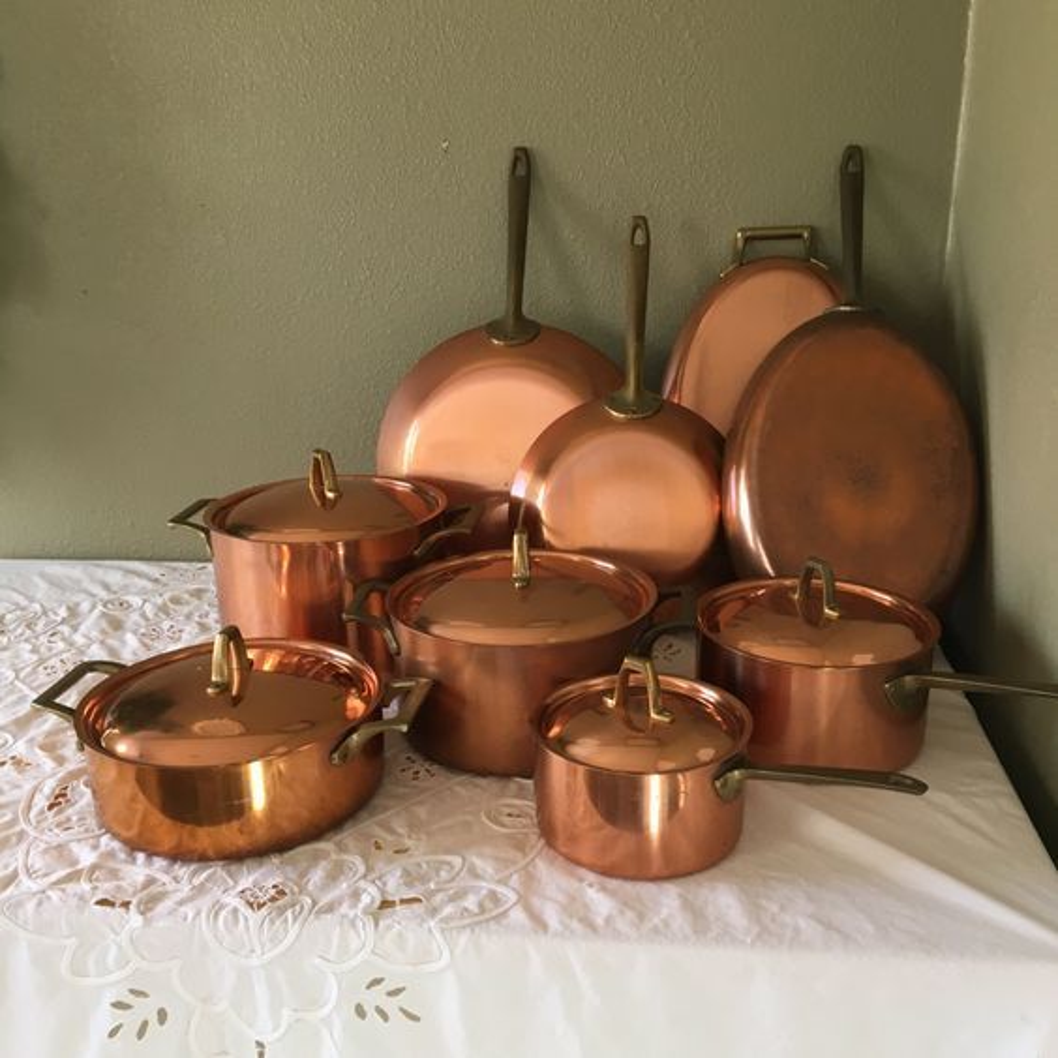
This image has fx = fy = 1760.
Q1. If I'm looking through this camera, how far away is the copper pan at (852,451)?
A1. About 1.693 m

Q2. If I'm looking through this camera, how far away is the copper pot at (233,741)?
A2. About 1.355 m

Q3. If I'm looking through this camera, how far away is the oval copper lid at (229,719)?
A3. About 1.379 m

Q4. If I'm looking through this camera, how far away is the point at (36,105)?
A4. About 1.858 m

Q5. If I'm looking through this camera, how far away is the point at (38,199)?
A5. About 1.895 m

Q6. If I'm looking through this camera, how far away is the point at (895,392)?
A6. About 1.687 m

